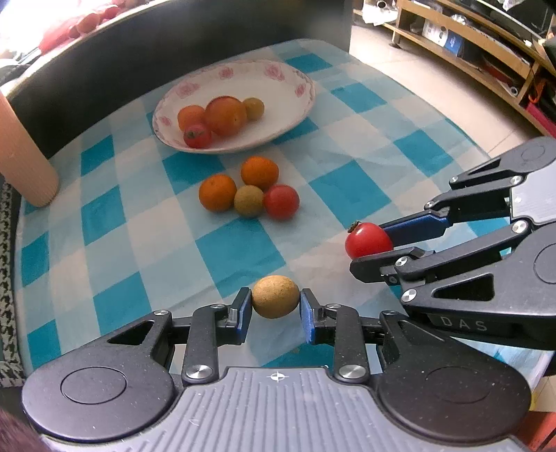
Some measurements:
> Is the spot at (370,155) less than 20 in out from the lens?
Yes.
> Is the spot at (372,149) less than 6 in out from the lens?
No.
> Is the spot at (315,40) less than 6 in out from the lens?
No.
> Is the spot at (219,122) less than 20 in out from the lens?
Yes.
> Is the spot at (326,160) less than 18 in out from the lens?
Yes.
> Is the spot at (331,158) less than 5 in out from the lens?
No.
